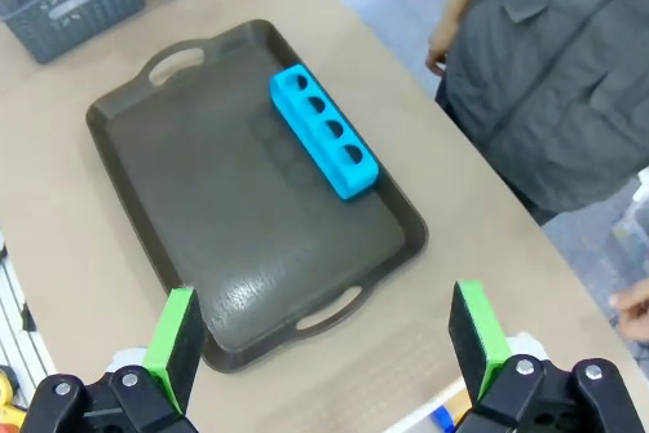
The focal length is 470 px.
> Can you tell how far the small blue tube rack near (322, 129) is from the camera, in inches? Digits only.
21.3
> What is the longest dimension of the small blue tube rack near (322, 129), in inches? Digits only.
6.8
